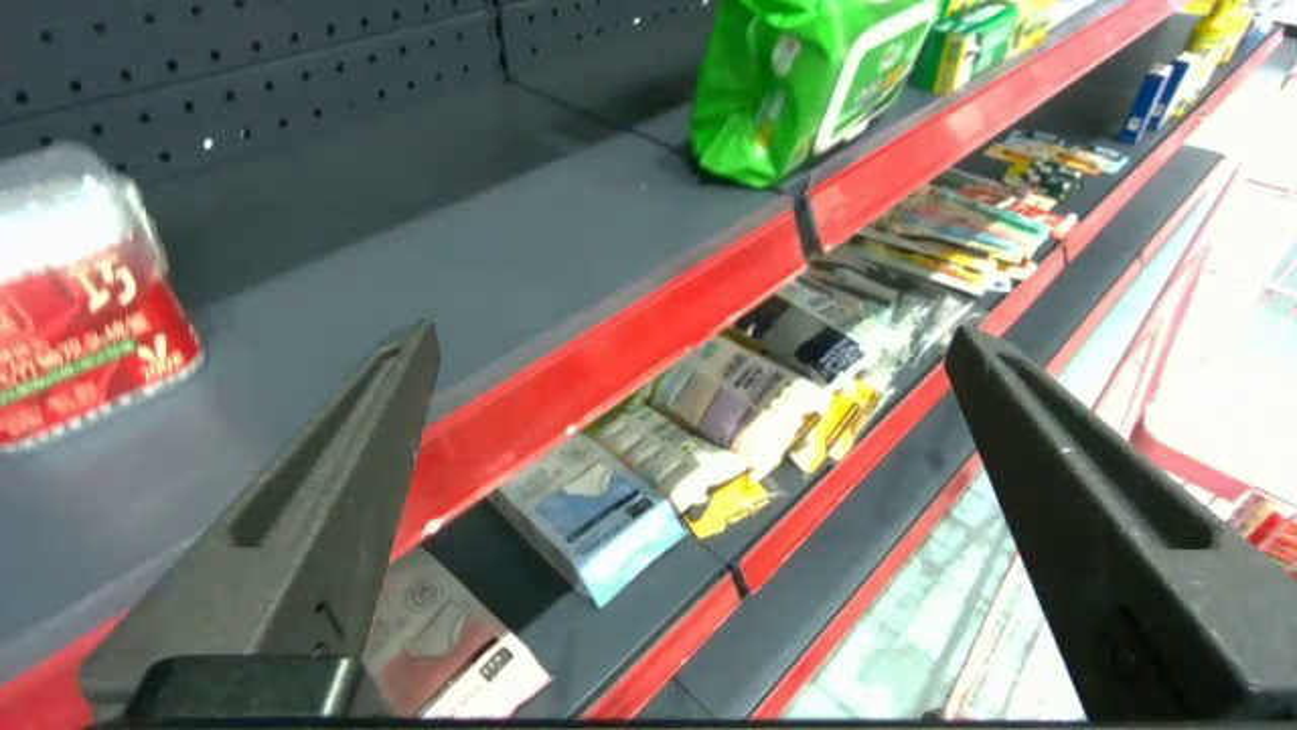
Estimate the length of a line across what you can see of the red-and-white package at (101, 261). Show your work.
Physical span ≈ 10.5 cm
Endpoints: (101, 159), (101, 414)
Apparent span = 414 − 159 = 255 px
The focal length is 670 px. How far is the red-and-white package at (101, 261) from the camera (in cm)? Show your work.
Depth = focal length × physical span / apparent span = 670 × 10.5 / 255 = 27.6 cm
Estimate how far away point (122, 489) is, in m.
0.258
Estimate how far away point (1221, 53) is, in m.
1.510
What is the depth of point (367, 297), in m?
0.340
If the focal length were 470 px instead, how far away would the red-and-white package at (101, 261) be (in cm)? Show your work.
Depth = focal length × physical span / apparent span = 470 × 10.5 / 255 = 19.4 cm
